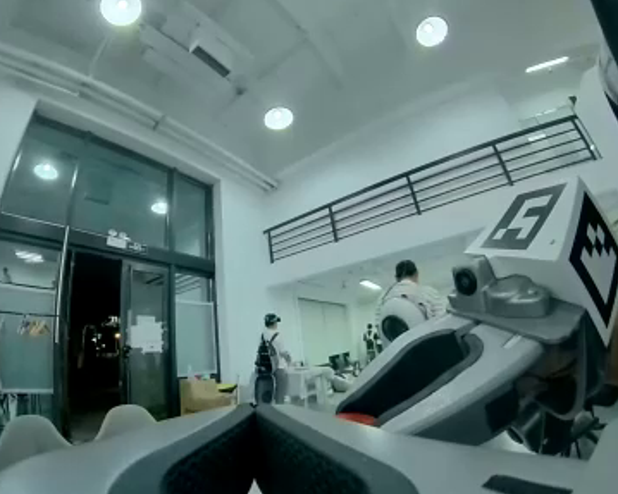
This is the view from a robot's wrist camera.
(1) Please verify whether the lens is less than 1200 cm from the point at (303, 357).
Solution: yes
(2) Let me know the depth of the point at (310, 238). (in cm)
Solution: Roughly 548.1 cm.
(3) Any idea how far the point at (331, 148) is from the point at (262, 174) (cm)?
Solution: I get 167.8 cm.
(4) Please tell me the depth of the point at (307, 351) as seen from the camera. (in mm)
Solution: 6377 mm or so.
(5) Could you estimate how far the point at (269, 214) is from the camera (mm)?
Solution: That's 6257 mm.
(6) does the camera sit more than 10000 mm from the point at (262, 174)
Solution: no
